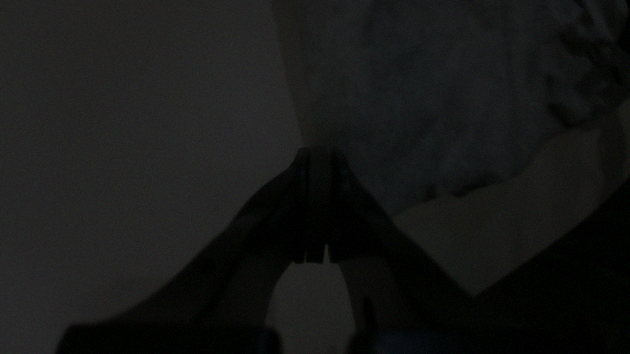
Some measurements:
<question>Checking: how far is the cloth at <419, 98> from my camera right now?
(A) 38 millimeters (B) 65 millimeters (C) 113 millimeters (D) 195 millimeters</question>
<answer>(D) 195 millimeters</answer>
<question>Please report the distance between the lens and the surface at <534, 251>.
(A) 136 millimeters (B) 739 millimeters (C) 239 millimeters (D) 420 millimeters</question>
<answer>(C) 239 millimeters</answer>
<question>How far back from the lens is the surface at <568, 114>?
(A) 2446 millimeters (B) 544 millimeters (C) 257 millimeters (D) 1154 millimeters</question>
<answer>(C) 257 millimeters</answer>
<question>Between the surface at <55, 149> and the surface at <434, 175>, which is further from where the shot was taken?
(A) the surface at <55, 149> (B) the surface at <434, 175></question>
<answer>(B) the surface at <434, 175></answer>
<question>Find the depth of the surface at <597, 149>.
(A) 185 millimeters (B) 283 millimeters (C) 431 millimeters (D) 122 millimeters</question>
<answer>(B) 283 millimeters</answer>
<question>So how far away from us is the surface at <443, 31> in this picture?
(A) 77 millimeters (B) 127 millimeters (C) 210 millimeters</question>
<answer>(C) 210 millimeters</answer>
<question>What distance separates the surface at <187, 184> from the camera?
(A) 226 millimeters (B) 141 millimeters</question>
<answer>(B) 141 millimeters</answer>
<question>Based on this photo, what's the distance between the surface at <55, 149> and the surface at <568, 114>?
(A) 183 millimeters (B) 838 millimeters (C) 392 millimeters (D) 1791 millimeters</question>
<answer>(C) 392 millimeters</answer>
